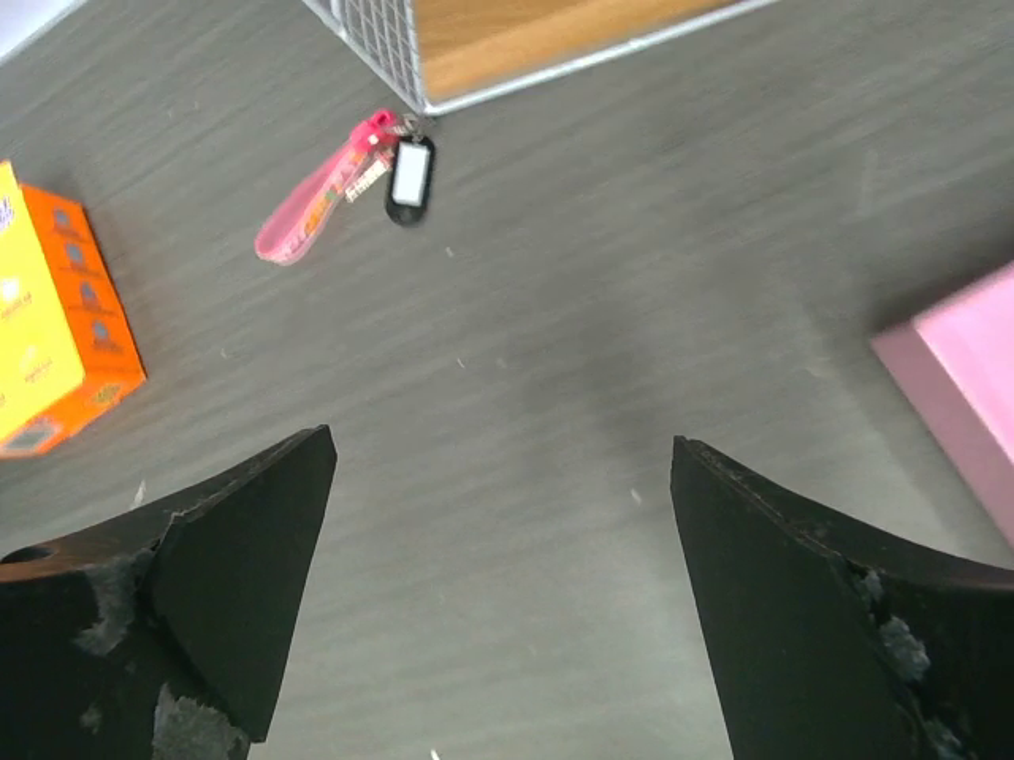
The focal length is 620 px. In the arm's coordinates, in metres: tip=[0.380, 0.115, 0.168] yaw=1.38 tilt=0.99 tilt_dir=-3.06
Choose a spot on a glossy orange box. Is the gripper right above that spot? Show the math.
Glossy orange box: at (68, 352)
Where the gripper would land: (621, 439)
Error right in the picture ≈ -0.301 m
Error up in the picture ≈ 0.044 m
Picture right, in the arm's axes = (cos(yaw), sin(yaw)) = (cos(1.38), sin(1.38)) = (0.190, 0.982)
Picture up, in the arm's axes = (-sin(yaw), cos(yaw)) = (-0.982, 0.190)
Move = error right × picture right + error up × picture up = -0.301 × (0.190, 0.982) + 0.044 × (-0.982, 0.190) = (-0.100, -0.287) m
Goal = tip + move = (0.380, 0.115) + (-0.100, -0.287) = (0.280, -0.172) m
Distance to move = √((-0.100)² + (-0.287)²) = 0.304 m
Lined up (within 0.02 m)? 0.304 ≥ 0.02, so no
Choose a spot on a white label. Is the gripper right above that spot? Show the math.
White label: at (414, 157)
Where the gripper would land: (621, 439)
Error right in the picture ≈ -0.103 m
Error up in the picture ≈ 0.142 m
Picture right, in the arm's axes = (cos(yaw), sin(yaw)) = (cos(1.38), sin(1.38)) = (0.190, 0.982)
Picture up, in the arm's axes = (-sin(yaw), cos(yaw)) = (-0.982, 0.190)
Move = error right × picture right + error up × picture up = -0.103 × (0.190, 0.982) + 0.142 × (-0.982, 0.190) = (-0.159, -0.074) m
Goal = tip + move = (0.380, 0.115) + (-0.159, -0.074) = (0.221, 0.041) m
Distance to move = √((-0.159)² + (-0.074)²) = 0.175 m
Lined up (within 0.02 m)? 0.175 ≥ 0.02, so no
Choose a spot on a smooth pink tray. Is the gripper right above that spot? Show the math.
Smooth pink tray: at (948, 357)
Where the gripper would land: (621, 439)
Error right in the picture ≈ 0.112 m
Error up in the picture ≈ 0.028 m
Picture right, in the arm's axes = (cos(yaw), sin(yaw)) = (cos(1.38), sin(1.38)) = (0.190, 0.982)
Picture up, in the arm's axes = (-sin(yaw), cos(yaw)) = (-0.982, 0.190)
Move = error right × picture right + error up × picture up = 0.112 × (0.190, 0.982) + 0.028 × (-0.982, 0.190) = (-0.006, 0.115) m
Goal = tip + move = (0.380, 0.115) + (-0.006, 0.115) = (0.374, 0.230) m
Distance to move = √((-0.006)² + 0.115²) = 0.115 m
Lined up (within 0.02 m)? 0.115 ≥ 0.02, so no
